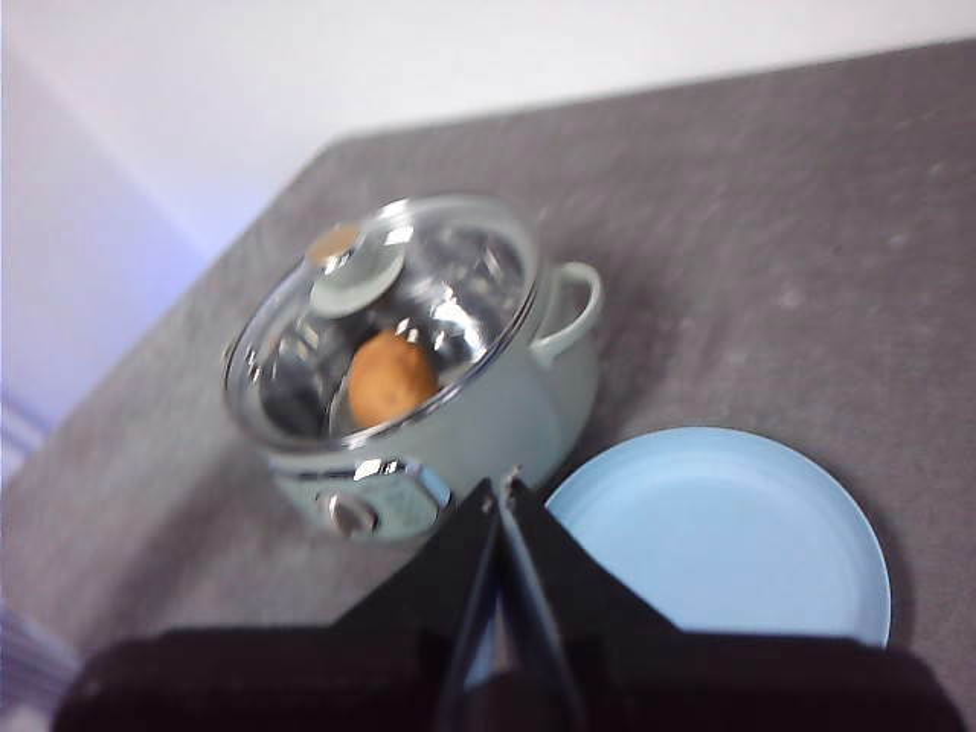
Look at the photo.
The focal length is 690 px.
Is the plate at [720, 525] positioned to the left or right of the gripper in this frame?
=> right
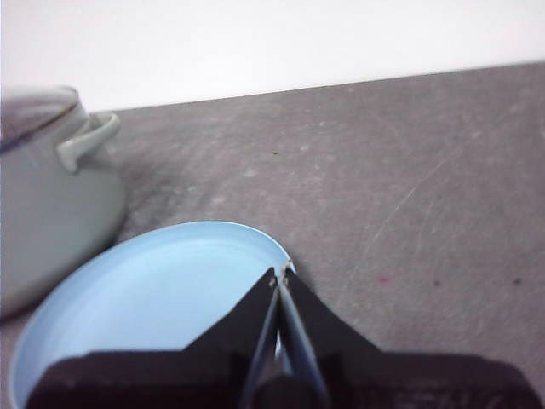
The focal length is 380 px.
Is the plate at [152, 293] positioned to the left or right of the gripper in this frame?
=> left
